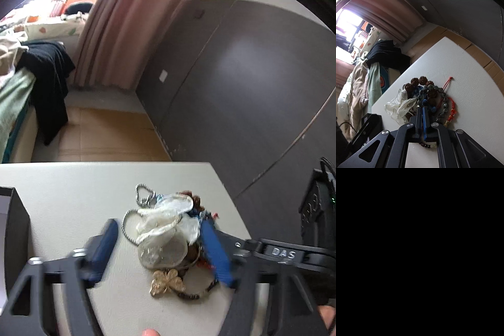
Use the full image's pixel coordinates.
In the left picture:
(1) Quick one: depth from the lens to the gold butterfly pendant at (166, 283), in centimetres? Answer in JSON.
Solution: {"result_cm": 14.4}
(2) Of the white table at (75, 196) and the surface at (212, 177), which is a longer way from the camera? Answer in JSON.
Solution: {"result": "surface at (212, 177)"}
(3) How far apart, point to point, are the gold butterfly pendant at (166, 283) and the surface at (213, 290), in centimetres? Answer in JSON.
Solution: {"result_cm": 7.5}
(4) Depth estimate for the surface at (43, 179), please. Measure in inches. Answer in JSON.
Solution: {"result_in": 6.2}
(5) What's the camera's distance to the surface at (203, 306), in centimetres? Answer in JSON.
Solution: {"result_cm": 13.9}
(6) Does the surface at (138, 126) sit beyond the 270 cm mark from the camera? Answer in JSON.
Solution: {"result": false}
